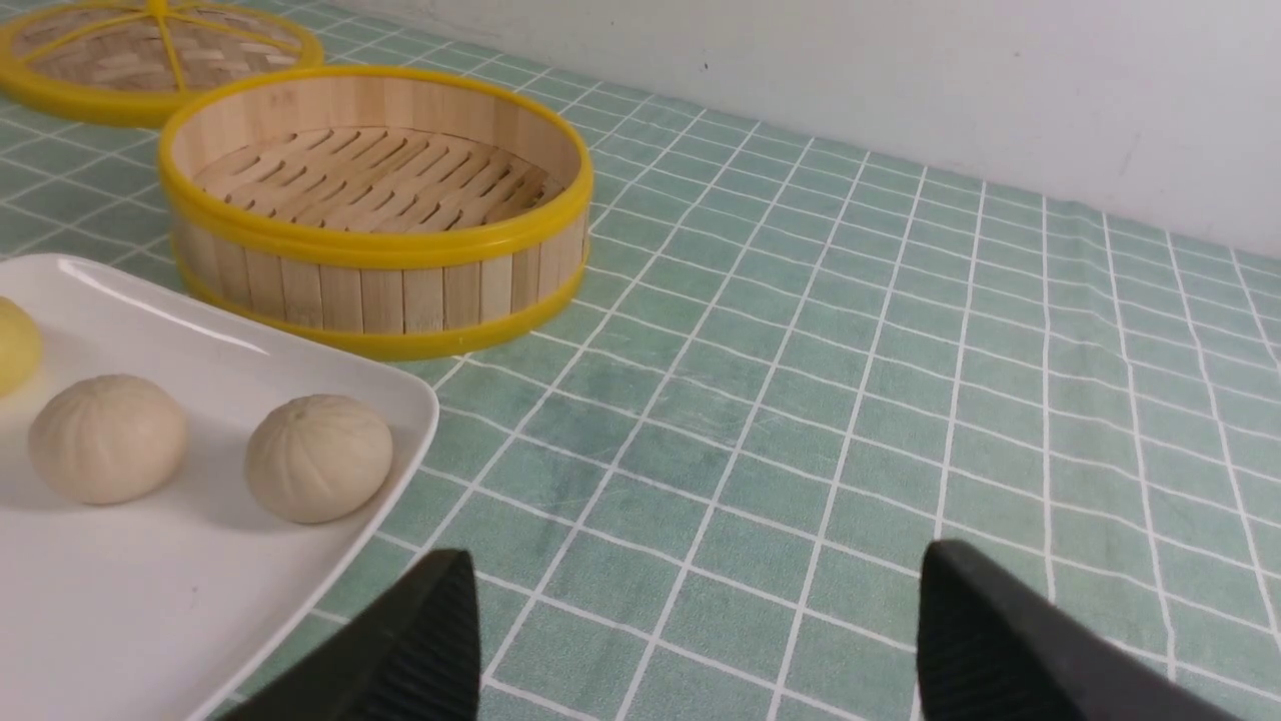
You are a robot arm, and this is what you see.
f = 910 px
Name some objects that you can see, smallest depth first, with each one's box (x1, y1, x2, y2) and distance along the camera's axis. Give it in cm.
- white plastic tray: [0, 255, 439, 721], 31.4 cm
- beige dough ball: [28, 375, 188, 505], 32.5 cm
- beige dough ball: [244, 395, 393, 524], 32.8 cm
- yellow dough ball: [0, 296, 43, 397], 37.7 cm
- bamboo steamer basket: [159, 66, 592, 359], 50.2 cm
- bamboo steamer basket: [0, 0, 323, 127], 62.8 cm

